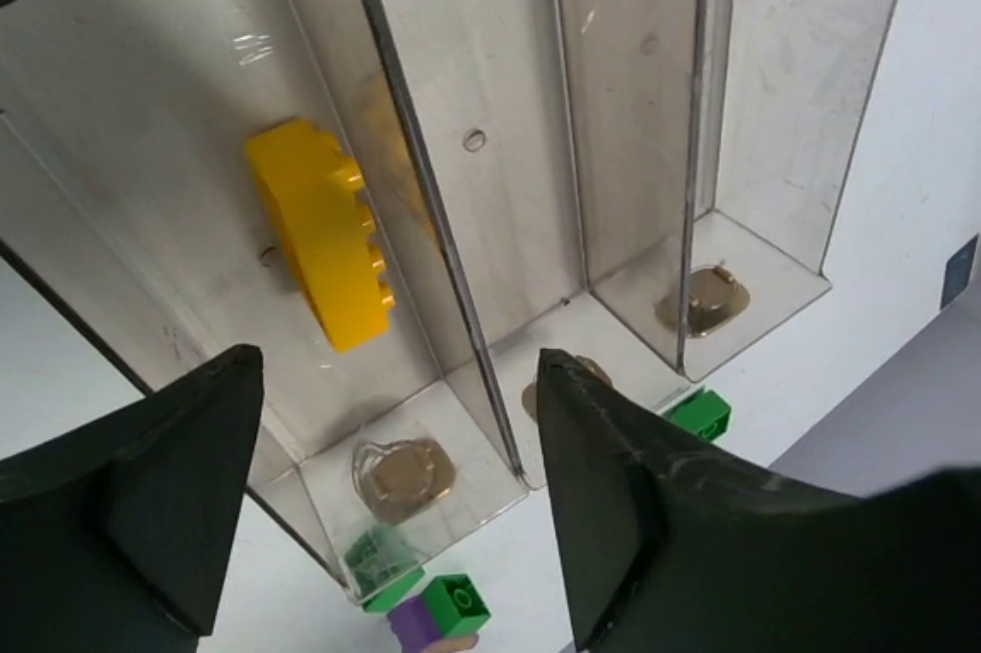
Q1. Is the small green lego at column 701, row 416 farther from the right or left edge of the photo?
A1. left

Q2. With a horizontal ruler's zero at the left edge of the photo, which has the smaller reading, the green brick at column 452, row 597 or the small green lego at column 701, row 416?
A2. the green brick

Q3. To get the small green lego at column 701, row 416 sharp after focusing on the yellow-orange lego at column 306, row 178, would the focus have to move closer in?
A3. no

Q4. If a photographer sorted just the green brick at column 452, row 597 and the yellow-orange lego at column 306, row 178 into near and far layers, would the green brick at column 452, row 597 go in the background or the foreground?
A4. the background

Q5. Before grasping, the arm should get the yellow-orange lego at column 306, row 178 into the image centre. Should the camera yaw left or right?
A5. left

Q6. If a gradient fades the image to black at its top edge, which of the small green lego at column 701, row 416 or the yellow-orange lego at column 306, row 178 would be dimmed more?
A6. the yellow-orange lego

